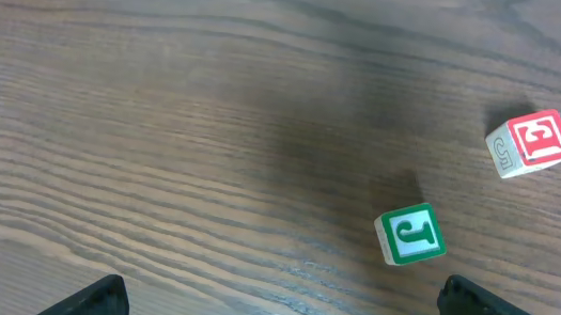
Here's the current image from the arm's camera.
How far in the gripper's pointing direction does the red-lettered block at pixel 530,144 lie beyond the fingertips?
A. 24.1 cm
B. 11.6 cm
B

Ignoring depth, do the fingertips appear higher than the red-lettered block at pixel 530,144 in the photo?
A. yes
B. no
B

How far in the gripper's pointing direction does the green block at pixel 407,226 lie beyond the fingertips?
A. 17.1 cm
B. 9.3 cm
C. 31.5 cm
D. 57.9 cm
B

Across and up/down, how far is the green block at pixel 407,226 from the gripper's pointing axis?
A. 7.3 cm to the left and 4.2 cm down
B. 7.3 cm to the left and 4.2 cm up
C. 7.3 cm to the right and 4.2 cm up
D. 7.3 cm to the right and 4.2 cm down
D

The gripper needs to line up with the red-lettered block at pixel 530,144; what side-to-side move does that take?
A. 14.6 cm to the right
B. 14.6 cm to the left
A

